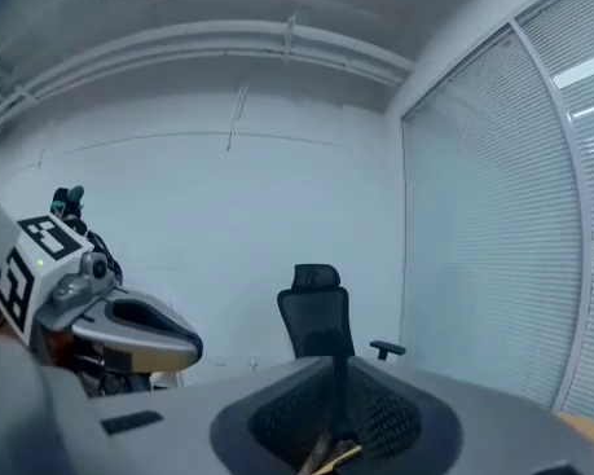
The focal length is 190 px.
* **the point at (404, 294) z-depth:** 121 centimeters
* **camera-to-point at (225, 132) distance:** 146 centimeters
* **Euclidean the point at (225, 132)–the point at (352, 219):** 120 centimeters
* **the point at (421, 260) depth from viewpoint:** 106 centimeters
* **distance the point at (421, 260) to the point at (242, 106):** 178 centimeters
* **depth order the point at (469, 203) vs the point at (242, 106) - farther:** the point at (242, 106)
